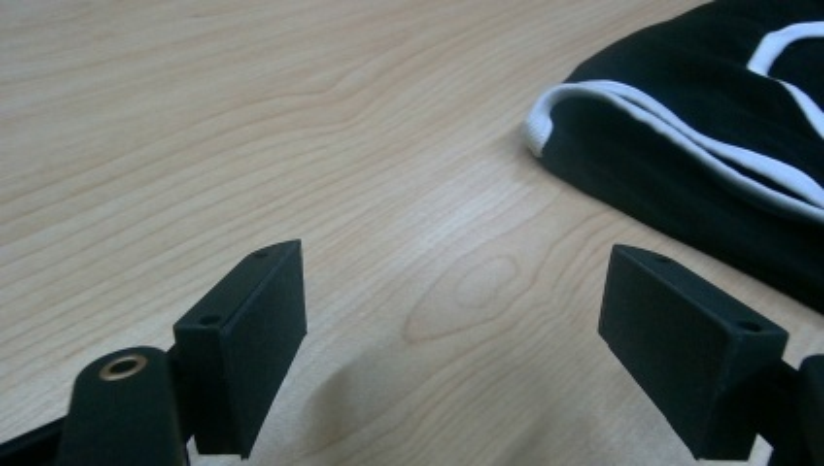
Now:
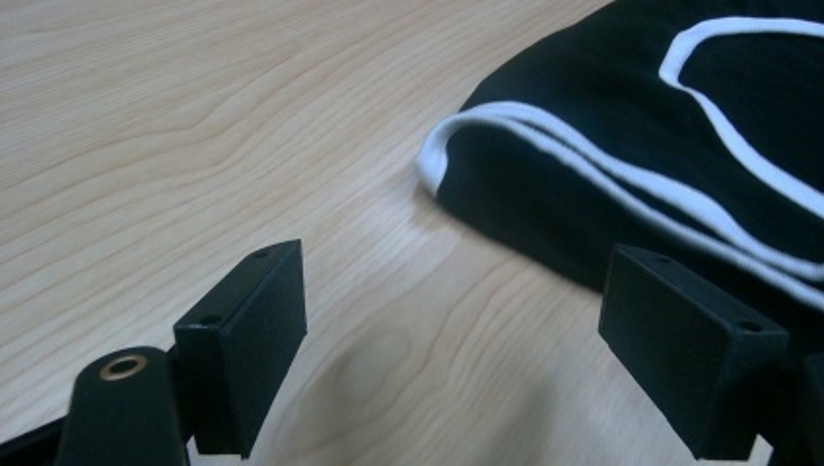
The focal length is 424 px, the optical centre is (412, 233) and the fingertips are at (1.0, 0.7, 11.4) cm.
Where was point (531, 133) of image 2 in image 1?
[628, 105]
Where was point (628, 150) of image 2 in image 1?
[719, 128]
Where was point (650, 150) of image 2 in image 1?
[740, 129]
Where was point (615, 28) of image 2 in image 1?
[706, 25]
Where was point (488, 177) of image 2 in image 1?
[587, 142]
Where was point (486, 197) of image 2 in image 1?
[585, 158]
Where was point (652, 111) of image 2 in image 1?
[742, 97]
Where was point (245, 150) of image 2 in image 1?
[370, 111]
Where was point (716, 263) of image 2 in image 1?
[806, 221]
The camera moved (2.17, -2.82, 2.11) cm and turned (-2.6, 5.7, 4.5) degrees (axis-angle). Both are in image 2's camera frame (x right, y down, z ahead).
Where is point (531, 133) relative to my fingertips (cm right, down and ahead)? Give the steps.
Match in image 1: (628, 105)
Lens distortion: small
Corrected for the turn = (628, 105) rotated by (2.6, -5.7, -4.5) degrees = (569, 75)
Disparity in y = 75 − 133 = -58 px
Pixels from centre = 75 − 233 = -158 px
Depth = (focal length × move down − pixels from centre × move ahead) / disparity = (424 × (-2.82) − (-158) × 2.11) / (-58) = (-1195.68 − (-333.38)) / (-58) = -862.3 / (-58) = 14.9 cm
Right of the camera = (x − centre x) × depth / focal length = (531 − 412) × 14.9 / 424 = 4.2 cm
Down from the camera = (y − centre y) × depth / focal length = (133 − 233) × 14.9 / 424 = -3.5 cm
Offset = (right, down, depth) − fingertips = (4.2, -3.5, 14.9) − (1.0, 0.7, 11.4) = (3.2, -4.2, 3.5) cm
Would the fingertips close on that exact spot? no
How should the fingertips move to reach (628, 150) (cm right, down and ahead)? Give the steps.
Match in image 1: (719, 128)
Lens distortion: small
Corrected for the turn = (719, 128) rotated by (2.6, -5.7, -4.5) degrees = (653, 93)
Disparity in y = 93 − 150 = -57 px
Pixels from centre = 93 − 233 = -140 px
Depth = (focal length × move down − pixels from centre × move ahead) / disparity = (424 × (-2.82) − (-140) × 2.11) / (-57) = (-1195.68 − (-295.4)) / (-57) = -900.28 / (-57) = 15.8 cm
Right of the camera = (x − centre x) × depth / focal length = (628 − 412) × 15.8 / 424 = 8.0 cm
Down from the camera = (y − centre y) × depth / focal length = (150 − 233) × 15.8 / 424 = -3.1 cm
Offset = (right, down, depth) − fingertips = (8.0, -3.1, 15.8) − (1.0, 0.7, 11.4) = (7.0, -3.8, 4.4) cm
Would the fingertips close on that exact spot? no
